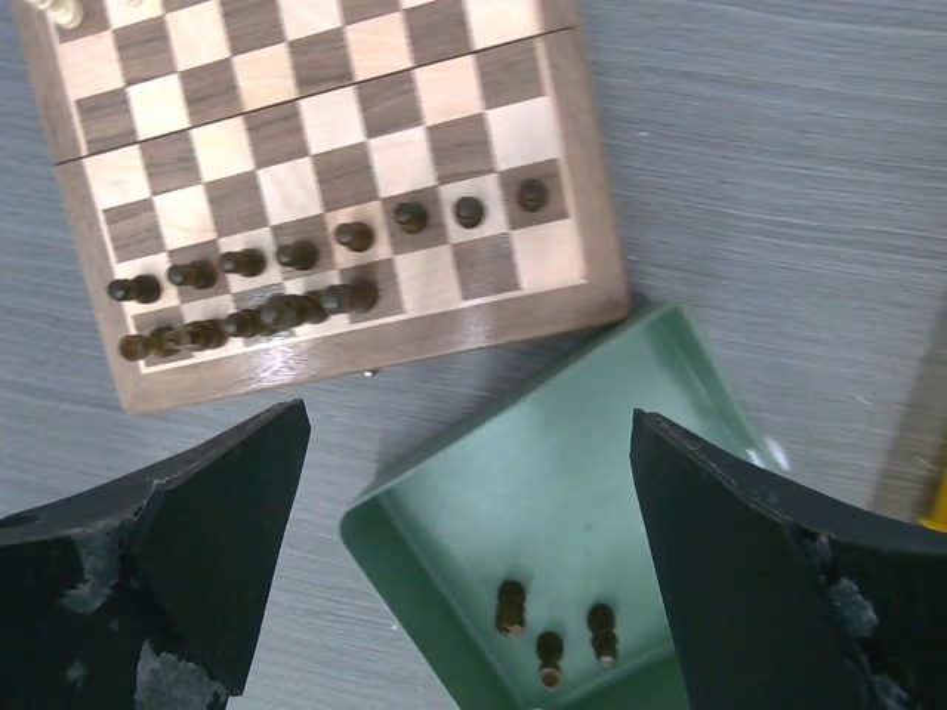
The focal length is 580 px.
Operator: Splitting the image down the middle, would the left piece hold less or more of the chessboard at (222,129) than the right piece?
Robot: more
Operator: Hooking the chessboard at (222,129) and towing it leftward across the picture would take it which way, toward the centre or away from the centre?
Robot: away from the centre
